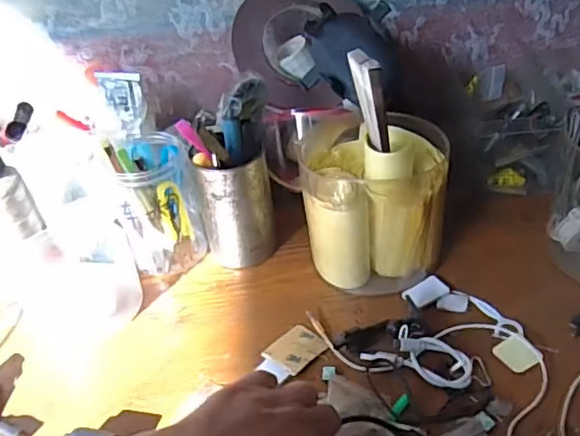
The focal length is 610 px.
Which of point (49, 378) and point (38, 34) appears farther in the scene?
point (38, 34)

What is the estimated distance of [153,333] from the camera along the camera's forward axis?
1.730 ft

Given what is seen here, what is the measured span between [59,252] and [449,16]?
47.3 centimetres

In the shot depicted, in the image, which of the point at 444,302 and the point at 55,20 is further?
the point at 55,20

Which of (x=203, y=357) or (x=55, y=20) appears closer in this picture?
(x=203, y=357)

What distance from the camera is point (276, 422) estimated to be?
298 mm

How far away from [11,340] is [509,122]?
502 mm

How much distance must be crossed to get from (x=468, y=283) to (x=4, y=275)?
43.5cm

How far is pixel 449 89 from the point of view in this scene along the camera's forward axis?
61.8cm

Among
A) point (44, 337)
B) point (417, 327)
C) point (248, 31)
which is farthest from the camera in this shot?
point (248, 31)

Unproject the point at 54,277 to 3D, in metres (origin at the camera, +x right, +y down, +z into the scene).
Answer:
(-0.219, 0.056, 0.596)

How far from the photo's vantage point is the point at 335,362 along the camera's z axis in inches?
19.01

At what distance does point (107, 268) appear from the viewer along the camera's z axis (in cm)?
59.5

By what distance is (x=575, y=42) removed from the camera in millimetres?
674

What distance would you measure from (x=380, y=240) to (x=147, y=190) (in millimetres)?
212

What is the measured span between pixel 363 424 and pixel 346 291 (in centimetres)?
14.5

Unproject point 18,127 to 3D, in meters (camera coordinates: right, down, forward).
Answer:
(-0.262, -0.088, 0.615)

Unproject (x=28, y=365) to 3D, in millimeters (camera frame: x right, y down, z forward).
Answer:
(-212, 120, 524)

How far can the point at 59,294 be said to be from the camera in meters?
0.580

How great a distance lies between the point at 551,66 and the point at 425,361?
41.2cm

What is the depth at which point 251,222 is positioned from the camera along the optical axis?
563 mm

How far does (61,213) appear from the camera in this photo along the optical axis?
0.589 meters

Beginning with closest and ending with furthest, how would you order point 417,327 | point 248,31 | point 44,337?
point 417,327, point 44,337, point 248,31
